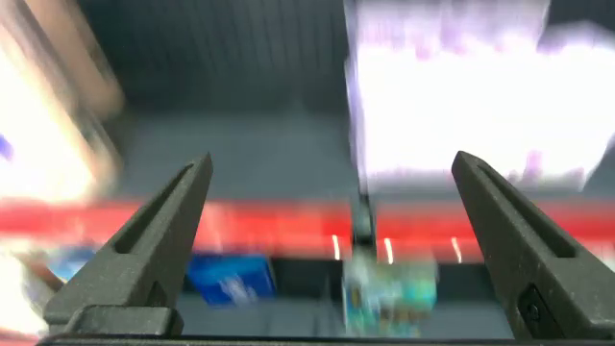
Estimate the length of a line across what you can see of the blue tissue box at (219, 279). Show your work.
Physical size ≈ 15.5 cm
Opposite edges: (190, 279), (272, 279)
Apparent size = 272 − 190 = 82 px
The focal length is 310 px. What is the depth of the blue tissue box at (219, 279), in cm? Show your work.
Distance = focal length × physical size / apparent size = 310 × 15.5 / 82 = 58.6 cm
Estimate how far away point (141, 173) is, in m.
0.35
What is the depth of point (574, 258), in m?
0.07
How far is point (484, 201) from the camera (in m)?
0.10
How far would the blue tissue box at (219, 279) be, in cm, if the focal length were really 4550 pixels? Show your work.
Distance = focal length × physical size / apparent size = 4550 × 15.5 / 82 = 860.1 cm
